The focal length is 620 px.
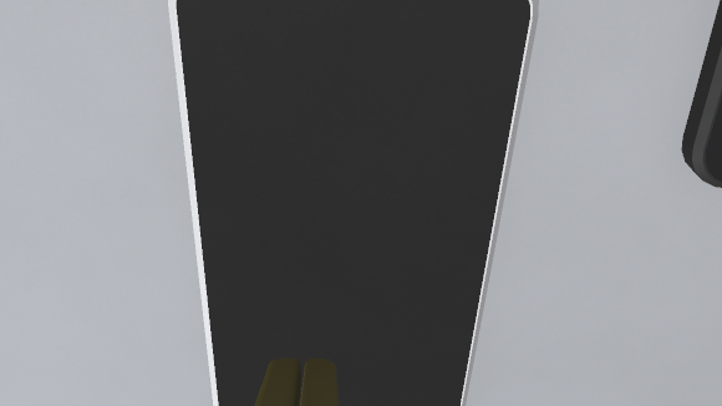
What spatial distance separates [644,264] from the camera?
6.25 inches

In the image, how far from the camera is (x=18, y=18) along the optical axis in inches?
4.95

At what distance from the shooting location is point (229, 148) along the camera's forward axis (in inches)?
5.20

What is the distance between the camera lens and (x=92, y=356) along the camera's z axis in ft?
0.572

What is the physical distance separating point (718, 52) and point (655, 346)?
0.281ft

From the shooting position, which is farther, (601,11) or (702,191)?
(702,191)

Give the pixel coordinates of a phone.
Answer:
(349, 177)

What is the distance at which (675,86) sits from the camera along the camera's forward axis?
13.4cm

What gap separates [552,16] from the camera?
12.7cm

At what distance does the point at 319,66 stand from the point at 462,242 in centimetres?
5.3

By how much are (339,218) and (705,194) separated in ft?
0.286

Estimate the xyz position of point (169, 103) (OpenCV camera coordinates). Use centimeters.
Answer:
(-4.2, -2.2, 13.6)

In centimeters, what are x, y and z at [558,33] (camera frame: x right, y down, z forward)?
(4.1, -3.5, 12.8)

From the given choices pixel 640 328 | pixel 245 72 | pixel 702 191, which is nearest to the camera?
pixel 245 72

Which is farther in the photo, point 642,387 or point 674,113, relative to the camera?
point 642,387

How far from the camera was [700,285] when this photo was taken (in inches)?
6.38

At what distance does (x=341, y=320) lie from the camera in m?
0.157

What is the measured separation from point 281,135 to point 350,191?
0.020 metres
